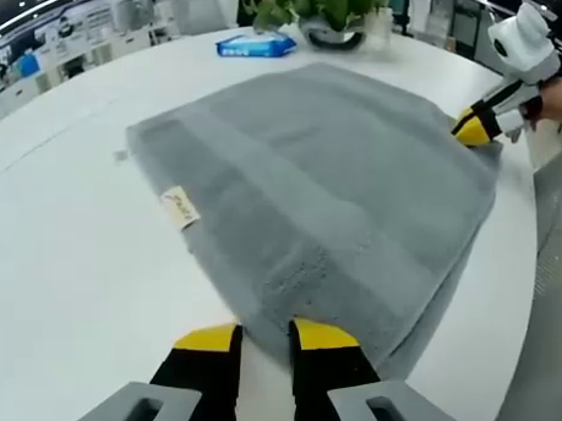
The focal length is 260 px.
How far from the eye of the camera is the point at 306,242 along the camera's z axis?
0.154 metres

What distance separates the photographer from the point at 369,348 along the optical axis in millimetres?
112

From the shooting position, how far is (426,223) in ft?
0.547

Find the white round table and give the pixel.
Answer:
(29, 261)

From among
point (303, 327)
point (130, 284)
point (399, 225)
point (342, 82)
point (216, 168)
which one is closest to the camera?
point (303, 327)

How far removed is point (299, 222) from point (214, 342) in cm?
9.5

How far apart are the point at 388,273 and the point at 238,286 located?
0.087m

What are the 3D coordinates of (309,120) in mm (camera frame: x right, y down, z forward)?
(30, -92, 255)

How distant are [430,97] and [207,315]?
489 mm

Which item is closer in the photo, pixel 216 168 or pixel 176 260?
pixel 176 260

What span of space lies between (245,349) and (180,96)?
1.183 feet

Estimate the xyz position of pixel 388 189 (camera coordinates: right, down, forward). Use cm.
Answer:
(8.3, -1.7, 18.8)

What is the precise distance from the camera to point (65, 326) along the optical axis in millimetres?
107

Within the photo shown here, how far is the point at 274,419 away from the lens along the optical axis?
0.090 metres

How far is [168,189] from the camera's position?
7.47 inches

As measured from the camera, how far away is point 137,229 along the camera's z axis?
0.165 m

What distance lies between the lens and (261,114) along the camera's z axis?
264 mm

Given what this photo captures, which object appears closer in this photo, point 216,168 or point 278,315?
point 278,315
